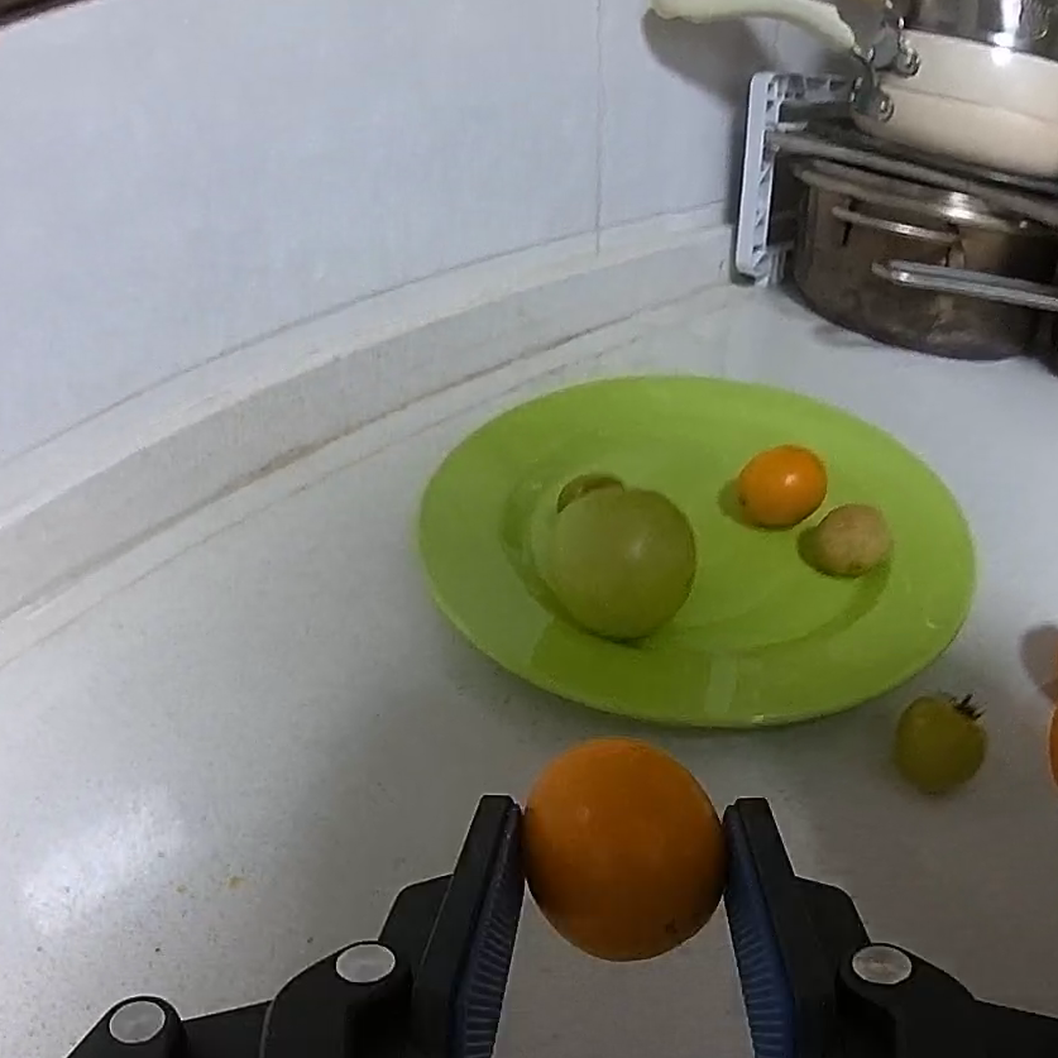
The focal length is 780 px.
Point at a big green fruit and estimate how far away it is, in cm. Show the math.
Position in the image: (622, 561)
Edge pixels: (609, 637), (632, 490)
Size in pixels = √((632 - 609)² + (637 - 490)²) = 149 px
Actual size ≈ 4.8 cm
Distance = focal length × actual size / size in pixels = 780 × 4.8 / 149 = 25.1 cm
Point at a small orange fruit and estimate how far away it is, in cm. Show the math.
Position in the image: (780, 486)
Edge pixels: (732, 487), (827, 487)
Size in pixels = 827 - 732 = 95 px
Actual size ≈ 3.9 cm
Distance = focal length × actual size / size in pixels = 780 × 3.9 / 95 = 32.0 cm
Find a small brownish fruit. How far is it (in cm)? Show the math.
Position in the image: (843, 536)
Edge pixels: (807, 565), (887, 521)
Size in pixels = √((887 - 807)² + (565 - 521)²) = 91 px
Actual size ≈ 3.5 cm
Distance = focal length × actual size / size in pixels = 780 × 3.5 / 91 = 30.0 cm
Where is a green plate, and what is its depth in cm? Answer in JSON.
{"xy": [910, 650], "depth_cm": 24.7}
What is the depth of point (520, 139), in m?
0.371
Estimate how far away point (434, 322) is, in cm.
38.3
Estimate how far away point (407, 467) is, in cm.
35.5
